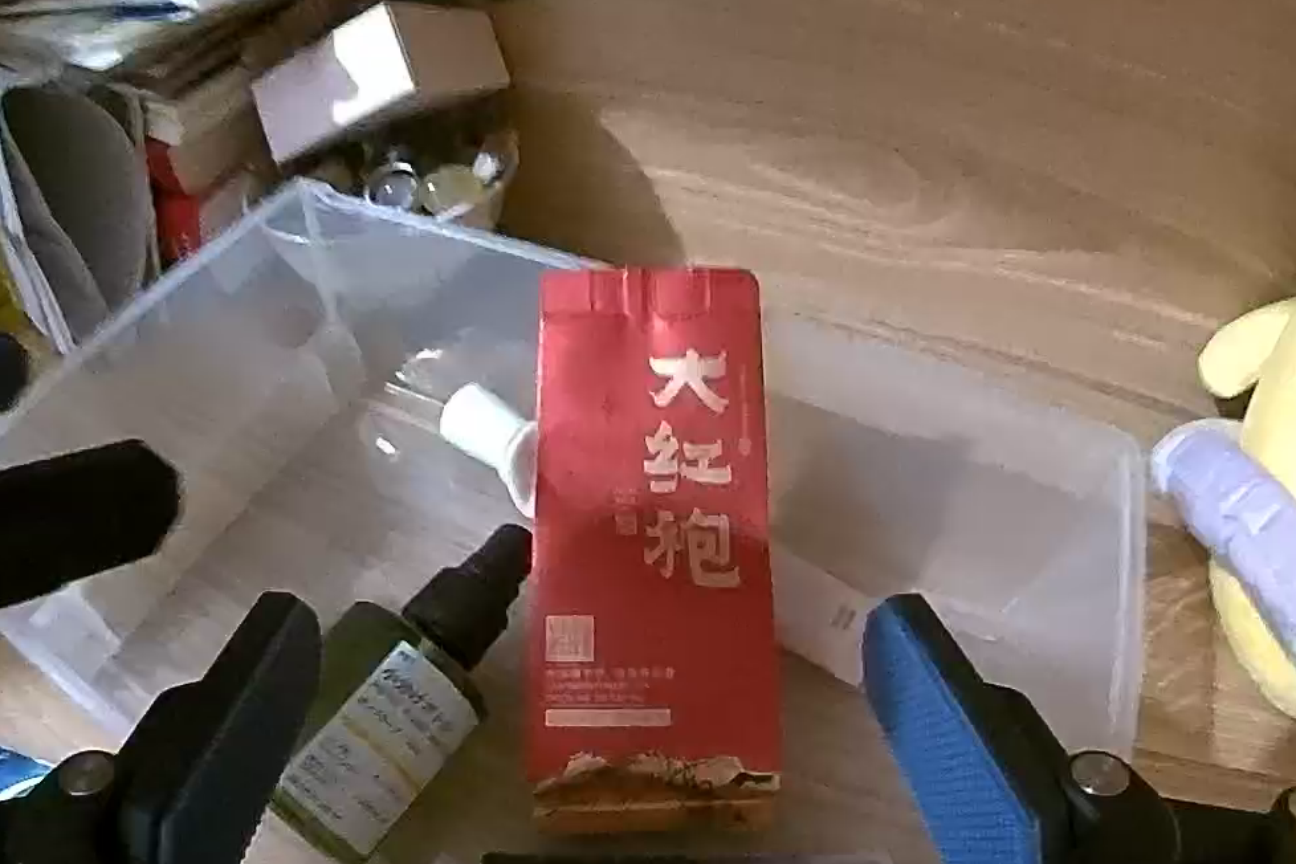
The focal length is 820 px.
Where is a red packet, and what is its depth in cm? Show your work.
Location: (649, 631)
Opposite edges: (536, 550), (767, 550)
Size in pixels = 767 − 536 = 231 px
Physical size ≈ 5.3 cm
Distance from the camera = focal length × physical size ÷ size in pixels = 820 × 5.3 ÷ 231 = 18.8 cm
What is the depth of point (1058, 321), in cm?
28.2
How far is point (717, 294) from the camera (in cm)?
19.7
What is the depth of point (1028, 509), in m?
0.195
